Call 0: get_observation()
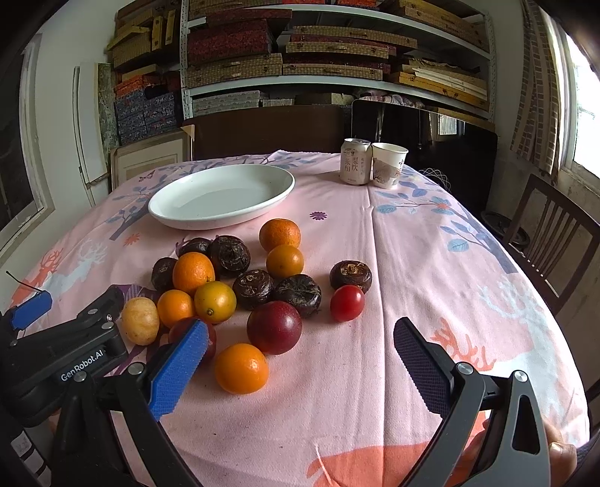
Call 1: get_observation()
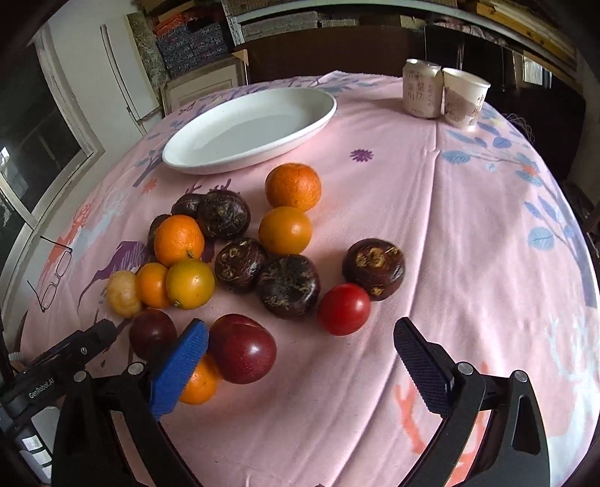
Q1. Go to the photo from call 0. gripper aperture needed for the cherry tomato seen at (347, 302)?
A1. Approximately 0.030m

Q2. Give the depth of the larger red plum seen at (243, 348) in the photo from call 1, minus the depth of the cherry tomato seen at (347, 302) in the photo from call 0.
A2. -0.077m

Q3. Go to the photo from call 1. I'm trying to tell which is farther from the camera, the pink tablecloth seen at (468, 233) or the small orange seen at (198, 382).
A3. The pink tablecloth

